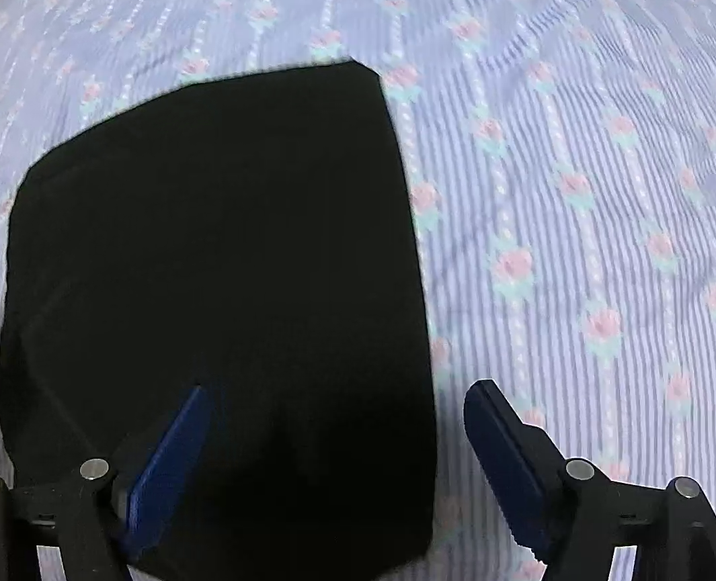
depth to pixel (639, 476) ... 18.0 cm
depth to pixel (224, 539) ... 17.6 cm
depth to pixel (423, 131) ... 23.3 cm
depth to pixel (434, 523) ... 18.8 cm
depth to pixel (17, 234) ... 21.8 cm
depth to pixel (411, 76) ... 23.9 cm
